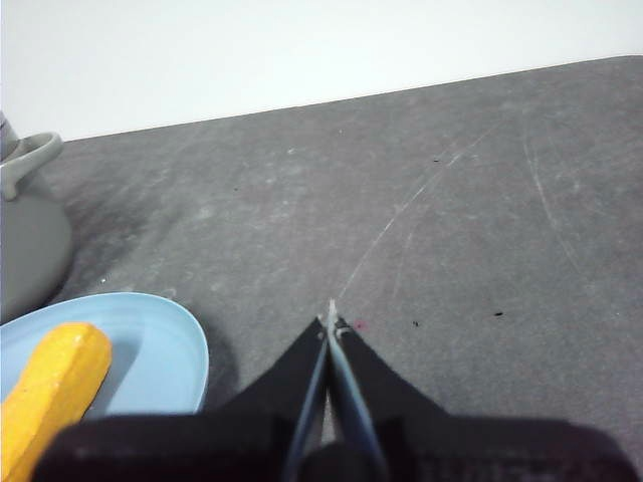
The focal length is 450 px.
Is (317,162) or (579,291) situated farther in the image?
(317,162)

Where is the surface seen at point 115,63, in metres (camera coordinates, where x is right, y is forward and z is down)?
(-0.337, 0.715, -0.277)

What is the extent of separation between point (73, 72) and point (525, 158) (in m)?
0.69

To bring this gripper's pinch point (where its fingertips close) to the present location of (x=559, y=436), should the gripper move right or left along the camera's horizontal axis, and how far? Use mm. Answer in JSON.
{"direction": "right", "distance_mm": 28}

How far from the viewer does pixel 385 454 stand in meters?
0.07

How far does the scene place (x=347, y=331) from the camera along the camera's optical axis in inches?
4.59

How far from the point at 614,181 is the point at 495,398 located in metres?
0.27

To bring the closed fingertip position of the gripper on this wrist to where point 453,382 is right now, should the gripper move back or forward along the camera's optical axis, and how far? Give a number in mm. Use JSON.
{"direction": "forward", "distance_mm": 120}

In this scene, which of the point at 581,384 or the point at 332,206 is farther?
the point at 332,206

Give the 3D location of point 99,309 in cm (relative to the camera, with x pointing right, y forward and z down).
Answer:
(-16.8, 33.3, 5.1)

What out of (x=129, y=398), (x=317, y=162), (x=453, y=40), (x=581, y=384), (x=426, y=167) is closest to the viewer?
(x=581, y=384)

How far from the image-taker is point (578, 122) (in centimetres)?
51.8

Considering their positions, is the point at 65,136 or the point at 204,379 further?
the point at 65,136

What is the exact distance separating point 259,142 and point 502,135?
31.5cm

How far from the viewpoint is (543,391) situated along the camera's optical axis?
0.24m

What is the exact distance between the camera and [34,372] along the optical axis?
25.6 cm

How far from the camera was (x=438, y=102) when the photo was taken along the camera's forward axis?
649 millimetres

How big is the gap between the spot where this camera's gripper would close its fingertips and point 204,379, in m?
0.15

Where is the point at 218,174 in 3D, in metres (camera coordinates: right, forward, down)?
(-0.136, 0.556, -0.080)

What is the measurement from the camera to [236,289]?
0.36m

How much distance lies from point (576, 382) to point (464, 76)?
579 mm

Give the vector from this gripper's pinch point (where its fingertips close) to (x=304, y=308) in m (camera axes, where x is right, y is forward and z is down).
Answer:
(-0.018, 0.191, 0.024)

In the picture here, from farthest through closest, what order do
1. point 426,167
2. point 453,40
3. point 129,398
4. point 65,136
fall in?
point 65,136 > point 453,40 > point 426,167 > point 129,398

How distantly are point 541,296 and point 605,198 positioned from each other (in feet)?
0.47

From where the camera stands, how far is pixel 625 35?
0.66 metres

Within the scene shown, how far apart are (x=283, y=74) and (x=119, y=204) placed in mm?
339

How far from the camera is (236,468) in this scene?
0.05 m
